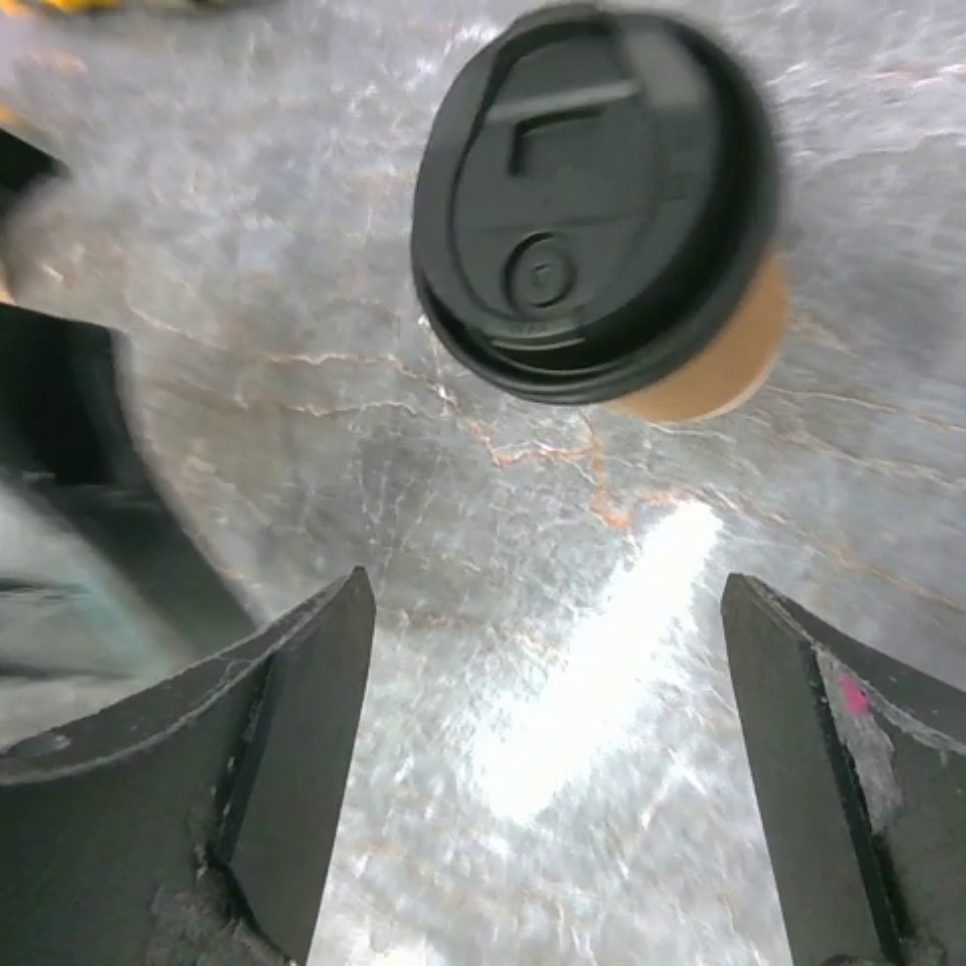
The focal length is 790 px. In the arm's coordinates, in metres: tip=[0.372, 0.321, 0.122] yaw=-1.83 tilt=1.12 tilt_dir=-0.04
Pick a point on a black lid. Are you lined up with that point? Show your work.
Black lid: pixel (594, 196)
Spot straight below the gripper: (692, 614)
Offset right in the image ≈ 0.011 m (measured parallel to the ground, though from here the point appears left of the landing spot)
Offset up in the image ≈ 0.079 m
Image right, in the arm's axes = (cos(yaw), sin(yaw)) = (cos(-1.83), sin(-1.83)) = (-0.256, -0.967)
Image up, in the arm's axes = (-sin(yaw), cos(yaw)) = (0.967, -0.256)
Move = offset right * image right + offset up * image up = 0.011 * (-0.256, -0.967) + 0.079 * (0.967, -0.256) = (0.074, -0.031) m
Target = tip + move = (0.372, 0.321) + (0.074, -0.031) = (0.446, 0.290) m
Distance to move = sqrt(0.074^2 + (-0.031)^2) = 0.080 m
Lined up (within 0.02 m)? 0.080 >= 0.02, so no
